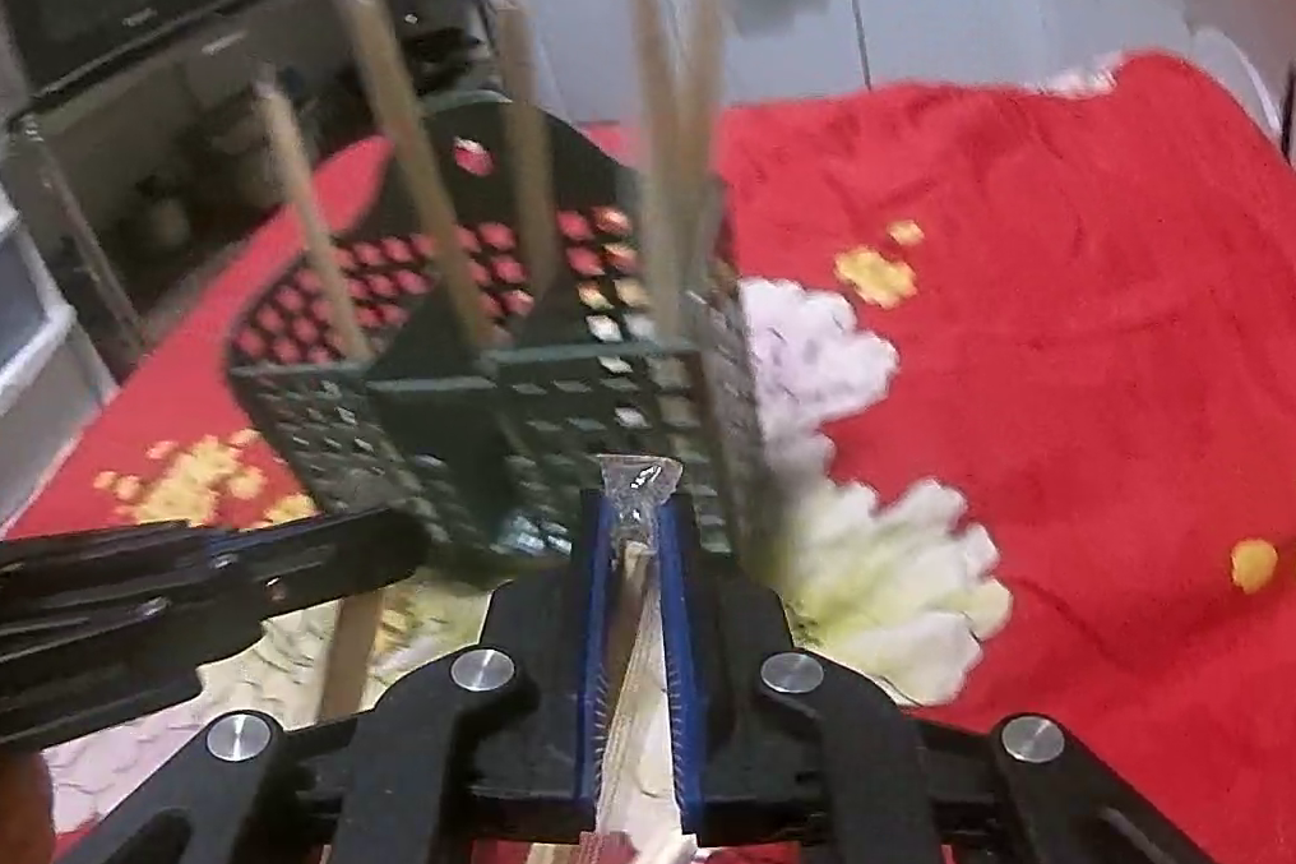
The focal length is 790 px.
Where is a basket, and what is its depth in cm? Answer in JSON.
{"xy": [495, 440], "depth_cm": 24.6}
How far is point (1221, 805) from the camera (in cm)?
13.4
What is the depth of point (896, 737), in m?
0.064
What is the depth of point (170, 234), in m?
1.184
